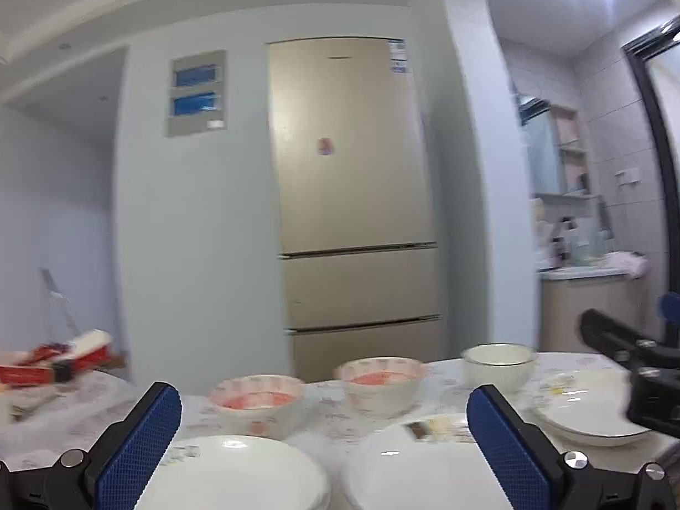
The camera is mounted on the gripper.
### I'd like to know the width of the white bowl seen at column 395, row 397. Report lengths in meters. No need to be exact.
0.09 meters

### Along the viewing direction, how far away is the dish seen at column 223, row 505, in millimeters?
253 millimeters

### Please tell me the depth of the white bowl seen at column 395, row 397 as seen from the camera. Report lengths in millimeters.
393 millimeters

